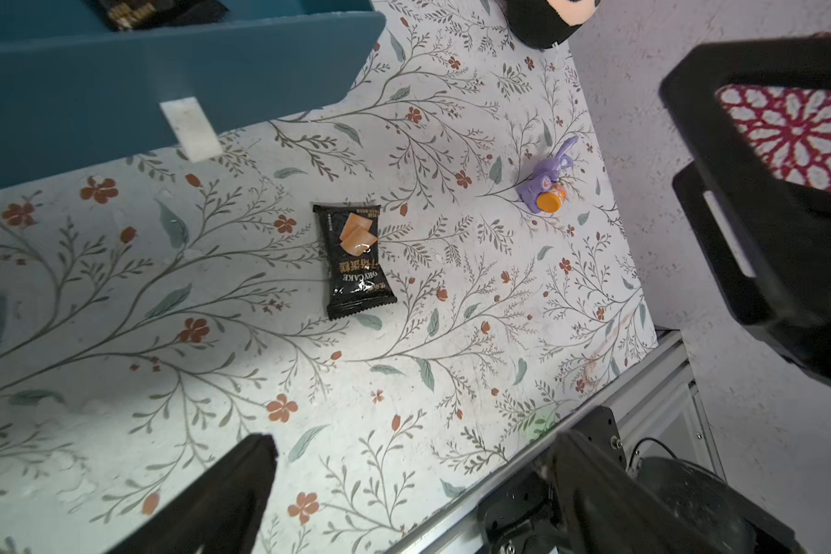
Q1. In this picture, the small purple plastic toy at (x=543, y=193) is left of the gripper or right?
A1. Right

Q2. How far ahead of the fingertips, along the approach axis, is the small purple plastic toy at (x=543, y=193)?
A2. 27.8 cm

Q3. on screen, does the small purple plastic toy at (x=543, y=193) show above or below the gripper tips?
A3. Above

